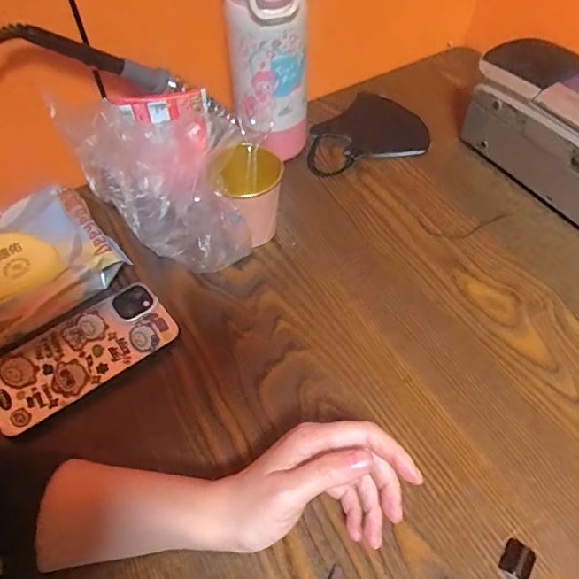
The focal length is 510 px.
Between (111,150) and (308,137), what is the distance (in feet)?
0.733

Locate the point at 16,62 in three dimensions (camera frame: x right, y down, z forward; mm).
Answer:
(-241, -200, 451)

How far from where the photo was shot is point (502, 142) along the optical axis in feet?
1.706

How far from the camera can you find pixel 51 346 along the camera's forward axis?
0.420 meters

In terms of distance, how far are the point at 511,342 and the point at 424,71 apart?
0.423m

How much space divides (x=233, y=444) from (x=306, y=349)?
97 millimetres

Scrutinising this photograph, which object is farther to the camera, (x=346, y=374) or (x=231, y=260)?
(x=231, y=260)

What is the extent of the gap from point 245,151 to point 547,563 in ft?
1.268

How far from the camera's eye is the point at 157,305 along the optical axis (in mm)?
441

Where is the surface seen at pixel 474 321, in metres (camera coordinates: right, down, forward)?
(0.156, 0.027, 0.431)

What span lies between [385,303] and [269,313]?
102 millimetres

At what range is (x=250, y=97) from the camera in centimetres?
49.8

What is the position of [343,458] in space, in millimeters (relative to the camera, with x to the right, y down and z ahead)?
(30, 94, 285)

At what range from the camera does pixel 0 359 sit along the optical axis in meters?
0.408

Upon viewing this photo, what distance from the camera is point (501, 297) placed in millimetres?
445

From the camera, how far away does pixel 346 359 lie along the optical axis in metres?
0.417

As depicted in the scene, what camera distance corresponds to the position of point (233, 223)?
1.478ft

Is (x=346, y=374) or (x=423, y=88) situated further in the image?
(x=423, y=88)

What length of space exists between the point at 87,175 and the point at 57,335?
5.75 inches

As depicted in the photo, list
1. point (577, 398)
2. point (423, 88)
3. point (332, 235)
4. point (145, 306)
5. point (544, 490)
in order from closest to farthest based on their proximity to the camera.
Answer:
point (544, 490), point (577, 398), point (145, 306), point (332, 235), point (423, 88)

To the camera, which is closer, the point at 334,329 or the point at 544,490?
the point at 544,490

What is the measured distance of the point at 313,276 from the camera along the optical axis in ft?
1.563

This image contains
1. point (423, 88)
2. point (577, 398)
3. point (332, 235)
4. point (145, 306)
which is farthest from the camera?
point (423, 88)
